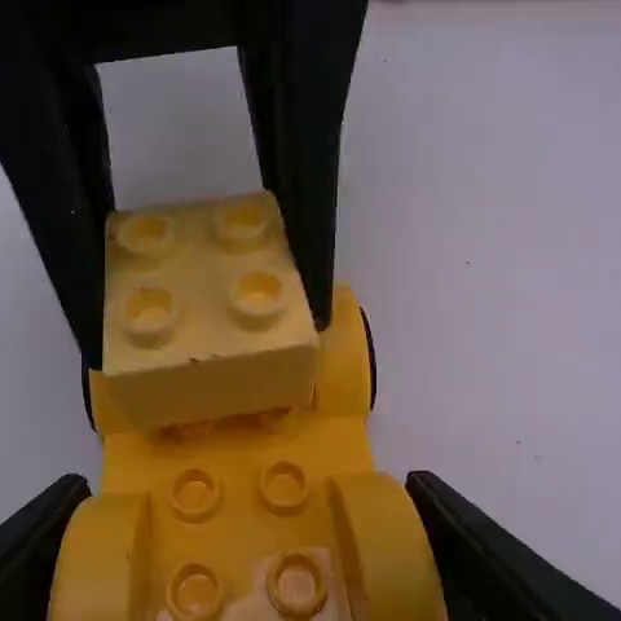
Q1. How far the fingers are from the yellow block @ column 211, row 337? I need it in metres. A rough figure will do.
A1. ~0.04 metres

